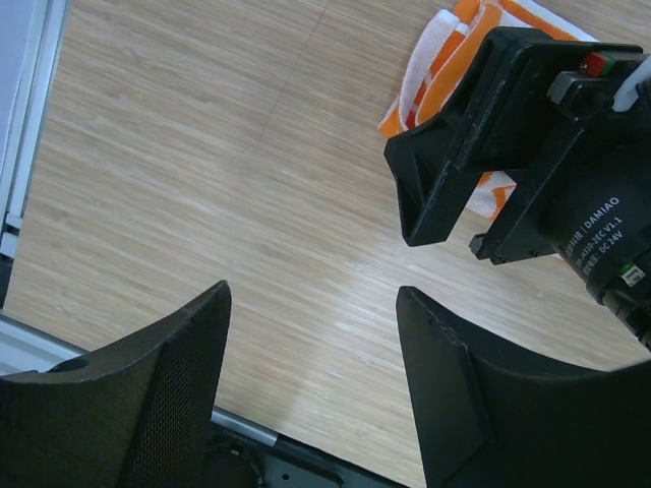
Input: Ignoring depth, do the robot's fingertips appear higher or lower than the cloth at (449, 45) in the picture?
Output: In the picture, the robot's fingertips appear lower than the cloth at (449, 45).
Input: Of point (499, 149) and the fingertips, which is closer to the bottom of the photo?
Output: The fingertips are nearer the bottom of the photo than point (499, 149).
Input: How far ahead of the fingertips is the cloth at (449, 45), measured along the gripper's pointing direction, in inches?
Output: Something like 7.3 in.
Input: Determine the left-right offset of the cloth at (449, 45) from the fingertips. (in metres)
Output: For the cloth at (449, 45): 0.085 m to the right.
